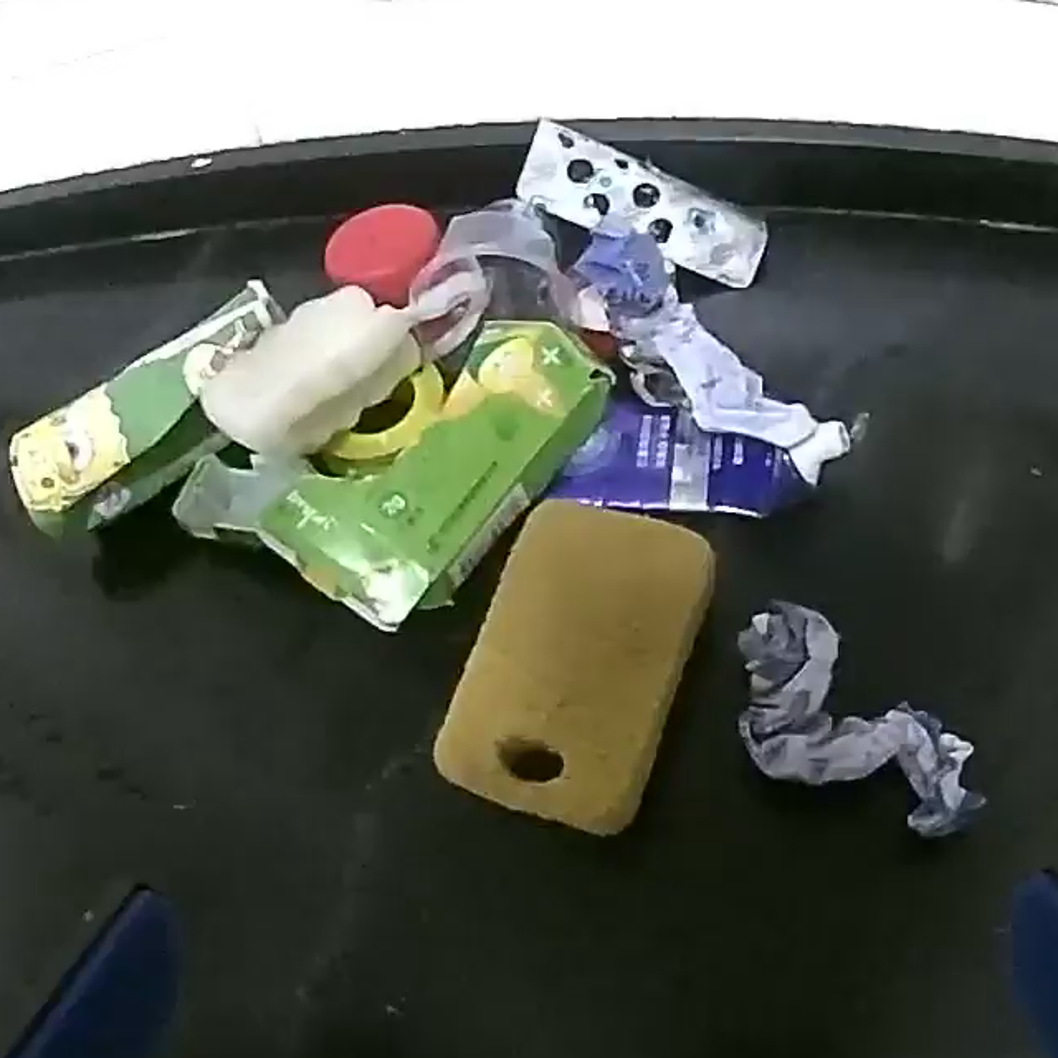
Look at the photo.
(1) Hey, how wide's the yellow sponge? Answer in a sentence.
Solution: My estimate is 6.6 centimetres.
(2) How long is the yellow sponge? Tell me briefly.
Solution: 10.4 centimetres, roughly.
(3) Which one is farther, camera-wise: the grey rag located at (787, 650) or the red cap? Answer in a sentence.
Solution: The red cap is further away.
(4) So how far away from us is the yellow sponge in this picture? Tell me briefly.
Solution: Depth: 30.9 centimetres.
